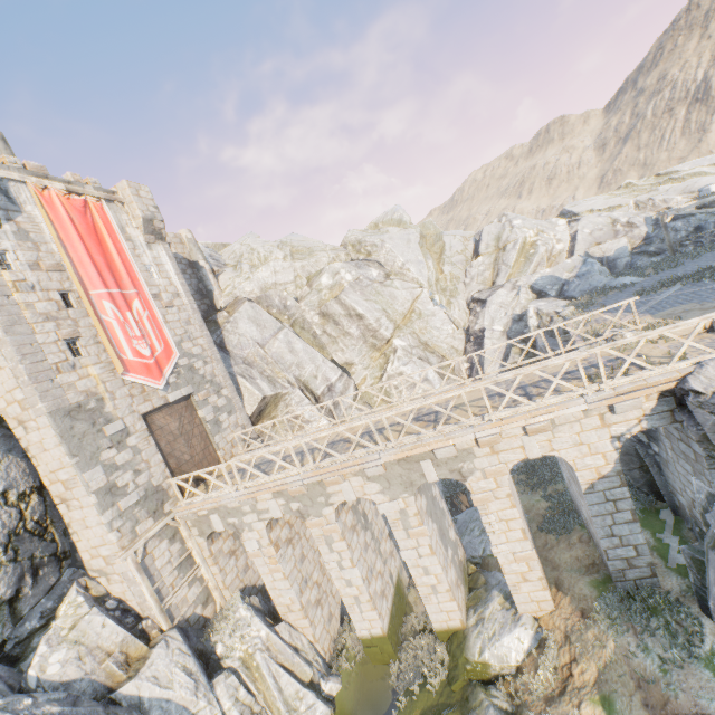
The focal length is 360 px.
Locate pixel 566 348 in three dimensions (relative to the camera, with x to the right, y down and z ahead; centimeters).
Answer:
(777, -35, 1326)

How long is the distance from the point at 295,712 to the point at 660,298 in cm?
2162

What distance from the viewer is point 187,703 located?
36.0ft

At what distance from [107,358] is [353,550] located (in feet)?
39.5

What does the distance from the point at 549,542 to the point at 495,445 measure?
6473mm

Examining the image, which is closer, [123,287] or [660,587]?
[660,587]

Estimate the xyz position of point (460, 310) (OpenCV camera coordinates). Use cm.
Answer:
(824, -379, 2852)

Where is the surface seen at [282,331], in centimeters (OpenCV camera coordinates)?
(-543, -189, 2573)

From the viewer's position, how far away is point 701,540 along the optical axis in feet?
36.4

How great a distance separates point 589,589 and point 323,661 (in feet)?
33.5

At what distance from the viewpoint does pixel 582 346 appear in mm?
13258

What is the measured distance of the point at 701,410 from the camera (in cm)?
802

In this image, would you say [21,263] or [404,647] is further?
[404,647]

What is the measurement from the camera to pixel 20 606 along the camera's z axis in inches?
406

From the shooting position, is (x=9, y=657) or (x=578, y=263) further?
(x=578, y=263)

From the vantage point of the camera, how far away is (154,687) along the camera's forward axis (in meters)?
10.7

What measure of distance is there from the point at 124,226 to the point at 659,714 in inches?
973

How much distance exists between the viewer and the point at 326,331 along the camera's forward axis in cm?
2809

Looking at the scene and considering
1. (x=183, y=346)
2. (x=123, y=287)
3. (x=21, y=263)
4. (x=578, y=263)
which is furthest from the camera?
(x=578, y=263)

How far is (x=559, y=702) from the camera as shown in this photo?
9375 mm

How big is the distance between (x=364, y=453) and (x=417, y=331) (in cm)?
1784

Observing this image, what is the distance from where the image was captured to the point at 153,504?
13.8 m

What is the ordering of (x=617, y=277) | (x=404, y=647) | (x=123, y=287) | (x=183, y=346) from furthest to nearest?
(x=617, y=277) → (x=183, y=346) → (x=123, y=287) → (x=404, y=647)
